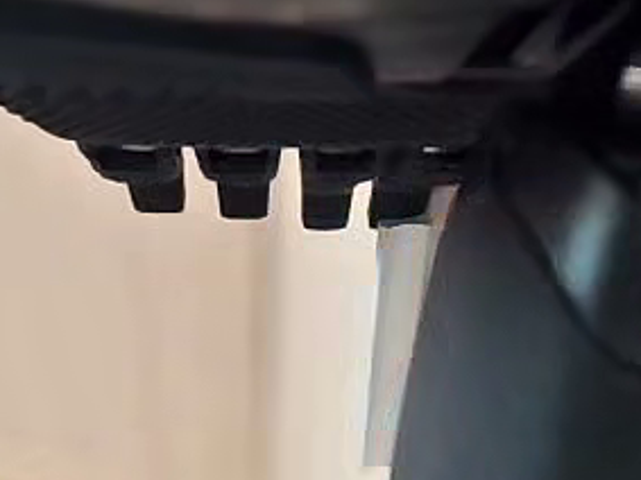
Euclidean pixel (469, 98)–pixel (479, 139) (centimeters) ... 1.1
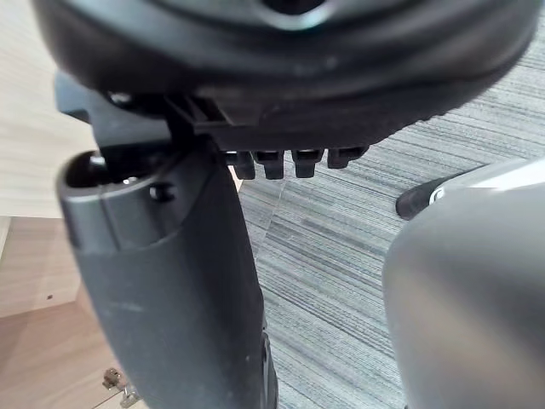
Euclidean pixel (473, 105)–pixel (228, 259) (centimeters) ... 65.4
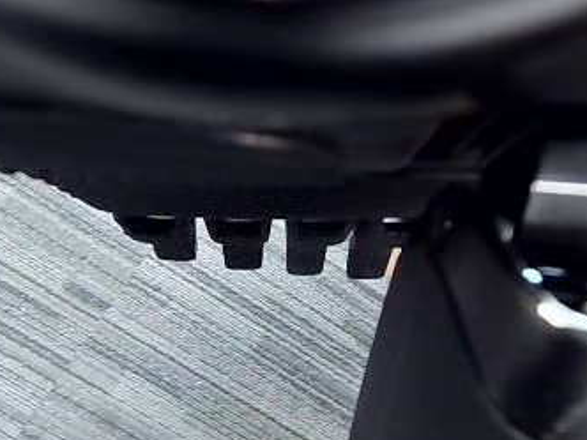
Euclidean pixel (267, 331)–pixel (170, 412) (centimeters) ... 13.6
